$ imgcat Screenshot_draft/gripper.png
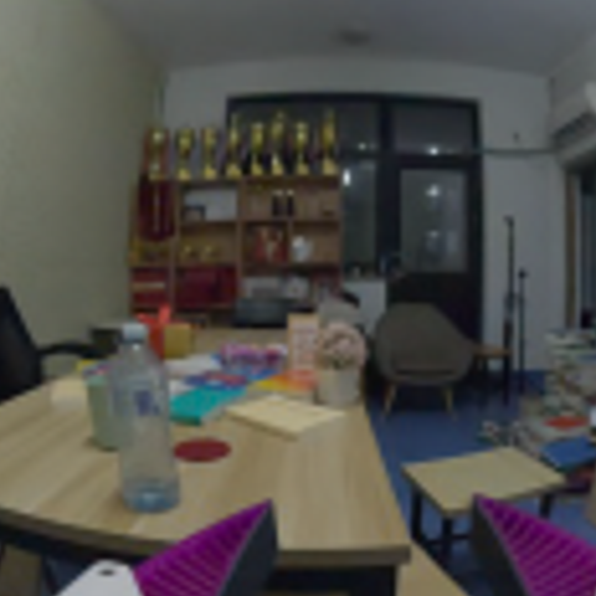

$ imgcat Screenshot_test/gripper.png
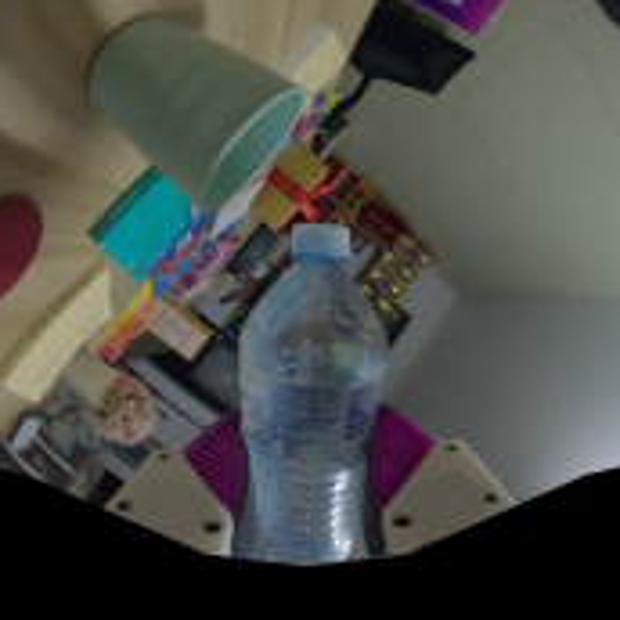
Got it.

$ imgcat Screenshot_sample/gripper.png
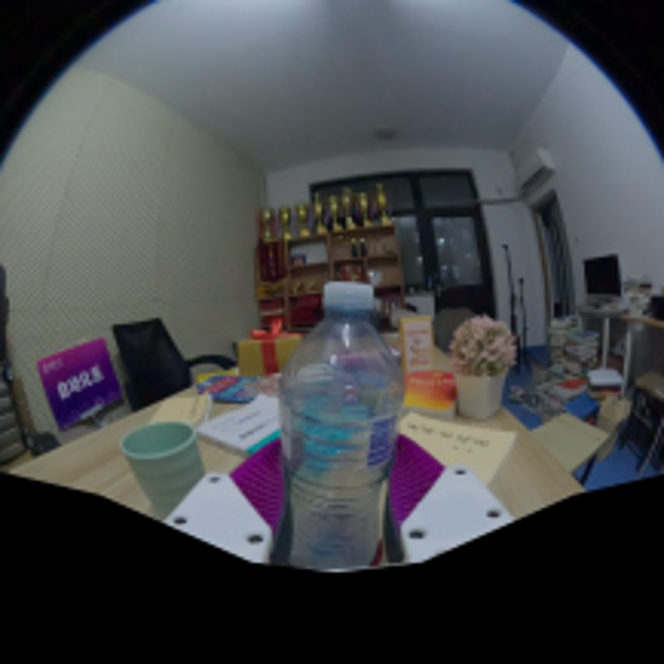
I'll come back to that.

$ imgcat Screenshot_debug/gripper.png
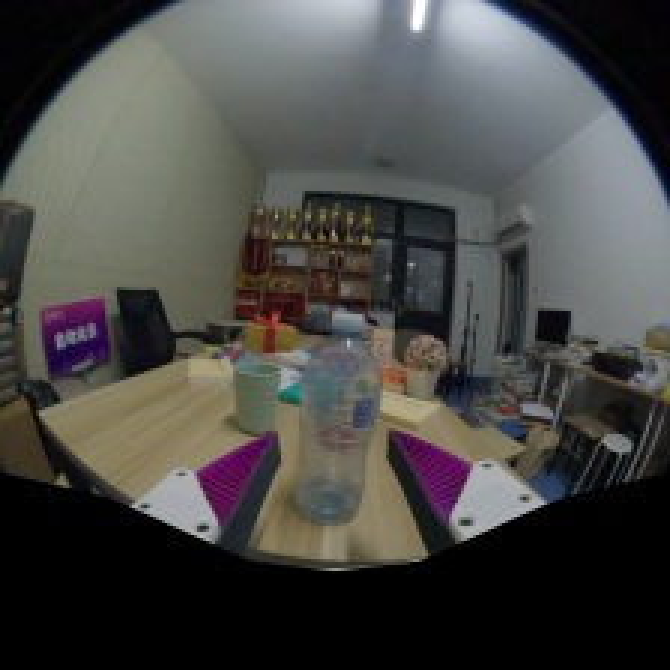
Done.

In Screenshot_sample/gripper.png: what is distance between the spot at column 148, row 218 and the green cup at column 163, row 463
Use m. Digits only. 2.23
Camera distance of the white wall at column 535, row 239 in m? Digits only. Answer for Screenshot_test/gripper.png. 1.97
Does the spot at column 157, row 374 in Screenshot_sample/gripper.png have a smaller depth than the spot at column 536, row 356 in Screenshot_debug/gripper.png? Yes
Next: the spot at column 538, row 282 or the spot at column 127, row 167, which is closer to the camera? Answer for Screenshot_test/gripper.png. spot at column 127, row 167
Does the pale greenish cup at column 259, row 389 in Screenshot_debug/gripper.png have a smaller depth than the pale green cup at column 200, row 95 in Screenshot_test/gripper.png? No
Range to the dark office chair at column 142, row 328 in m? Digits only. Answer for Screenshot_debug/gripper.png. 1.32
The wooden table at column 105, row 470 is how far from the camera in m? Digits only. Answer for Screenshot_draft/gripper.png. 0.57
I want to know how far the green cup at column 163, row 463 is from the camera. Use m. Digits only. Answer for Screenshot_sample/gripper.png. 0.17
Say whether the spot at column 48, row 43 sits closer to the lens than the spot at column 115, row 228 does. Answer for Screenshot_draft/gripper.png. Yes
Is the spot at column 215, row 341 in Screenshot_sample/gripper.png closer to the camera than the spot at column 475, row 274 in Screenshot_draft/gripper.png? Yes
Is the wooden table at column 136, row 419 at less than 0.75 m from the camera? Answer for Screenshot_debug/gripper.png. Yes
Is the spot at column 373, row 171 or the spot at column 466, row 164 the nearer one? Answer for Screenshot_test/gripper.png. spot at column 466, row 164
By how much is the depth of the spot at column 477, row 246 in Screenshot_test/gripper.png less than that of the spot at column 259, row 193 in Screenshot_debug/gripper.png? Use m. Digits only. 0.84
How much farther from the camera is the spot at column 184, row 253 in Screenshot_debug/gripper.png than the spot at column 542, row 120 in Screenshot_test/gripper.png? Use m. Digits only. 1.05
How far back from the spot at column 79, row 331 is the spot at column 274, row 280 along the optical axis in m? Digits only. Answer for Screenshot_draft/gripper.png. 0.72
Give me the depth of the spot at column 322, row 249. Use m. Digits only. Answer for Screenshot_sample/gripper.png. 3.34
